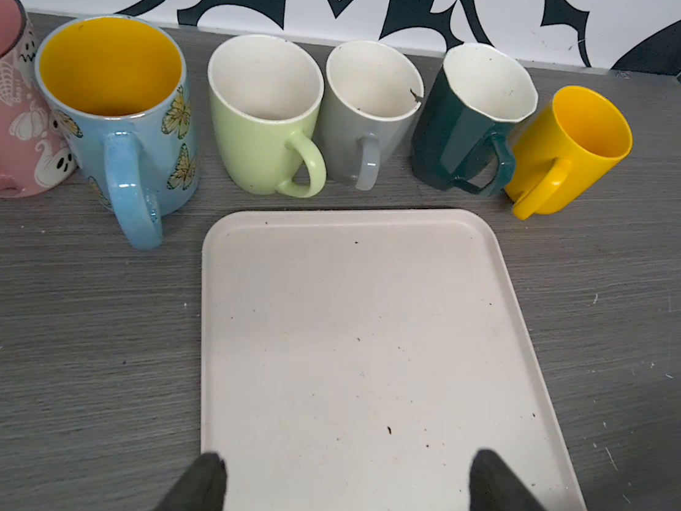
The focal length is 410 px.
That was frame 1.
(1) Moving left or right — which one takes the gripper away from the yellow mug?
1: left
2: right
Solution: 1
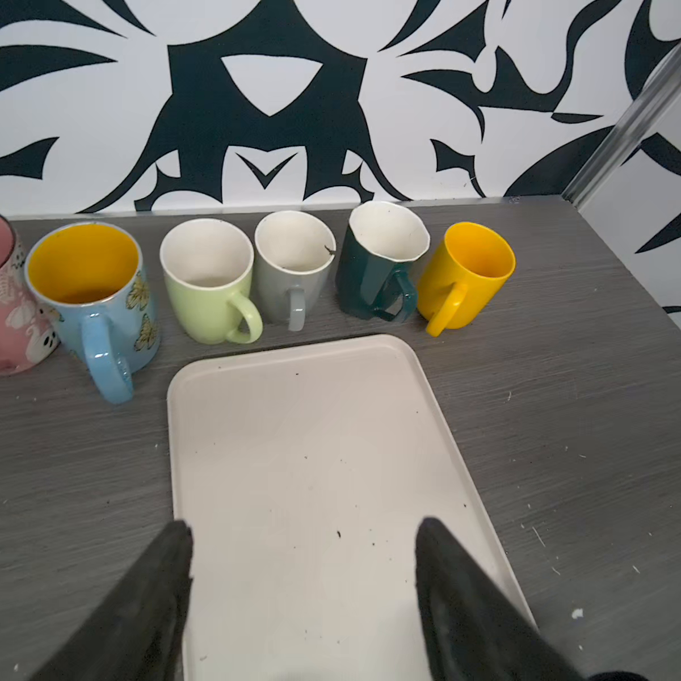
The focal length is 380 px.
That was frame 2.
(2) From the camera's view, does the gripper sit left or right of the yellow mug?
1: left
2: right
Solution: 1
